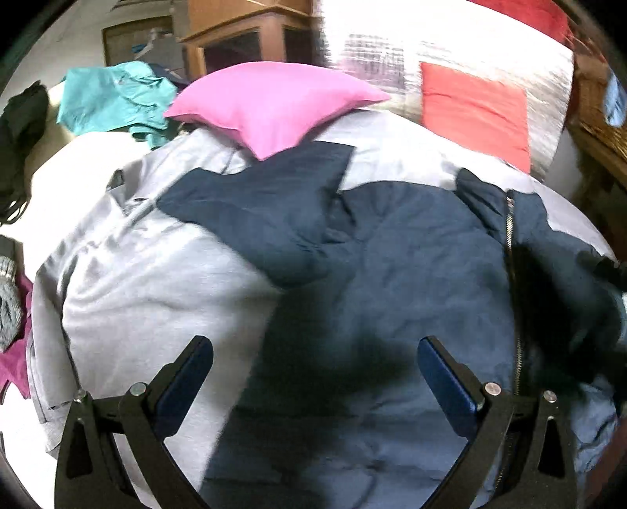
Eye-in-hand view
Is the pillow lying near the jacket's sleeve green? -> No, the pillow near the sleeve is pink.
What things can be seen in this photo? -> A dark jacket, a grey sheet, some cushions, a few other pieces of clothing, wooden furniture and two black gripper parts are in view.
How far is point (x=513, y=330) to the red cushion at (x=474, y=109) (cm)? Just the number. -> 71.6
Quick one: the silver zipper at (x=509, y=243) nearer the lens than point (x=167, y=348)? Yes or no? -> No
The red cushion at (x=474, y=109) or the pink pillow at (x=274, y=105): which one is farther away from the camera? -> red cushion
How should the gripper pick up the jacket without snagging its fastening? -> Pinch the fabric away from the zip.
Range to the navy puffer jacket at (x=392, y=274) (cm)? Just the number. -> 22.6
